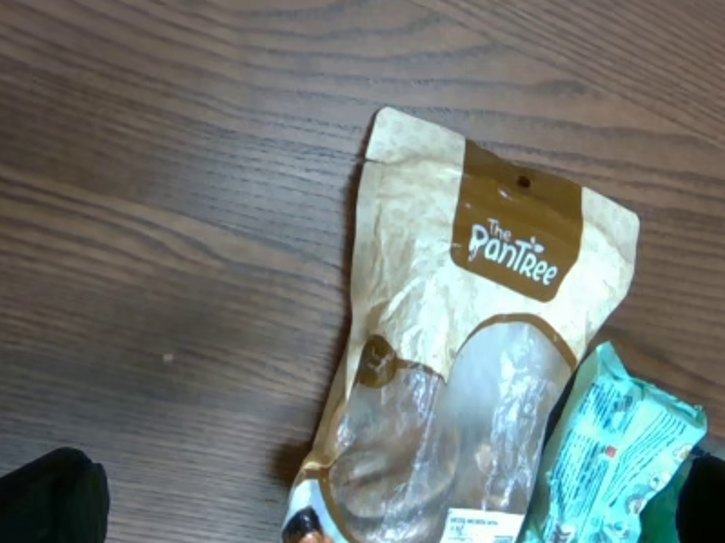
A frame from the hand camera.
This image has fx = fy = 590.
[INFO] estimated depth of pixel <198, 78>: 249 millimetres
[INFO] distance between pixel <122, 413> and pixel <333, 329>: 98 millimetres
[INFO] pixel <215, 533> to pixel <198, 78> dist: 204 millimetres
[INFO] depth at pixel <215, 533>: 276 millimetres
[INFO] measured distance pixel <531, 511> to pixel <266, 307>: 173 millimetres
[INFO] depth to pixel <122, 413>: 258 millimetres
